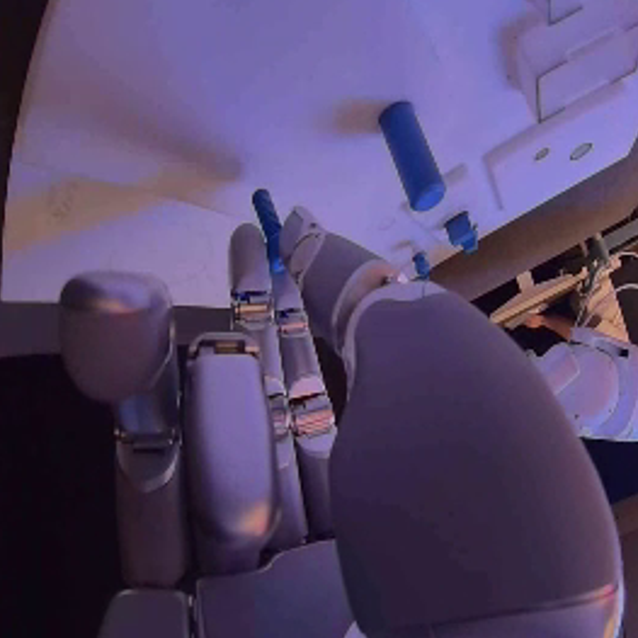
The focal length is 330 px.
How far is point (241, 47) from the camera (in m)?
0.088
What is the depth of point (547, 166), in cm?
23.5
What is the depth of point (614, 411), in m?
0.321
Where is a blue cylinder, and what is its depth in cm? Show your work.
Location: (420, 178)
Edge pixels: (394, 106), (432, 206)
Span in the image = sqrt((432 - 394)**2 + (206 - 106)**2) = 107 px
Actual span ~ 4.3 cm
Depth = focal length * actual span / span in the image = 330 * 4.3 / 107 = 13.3 cm
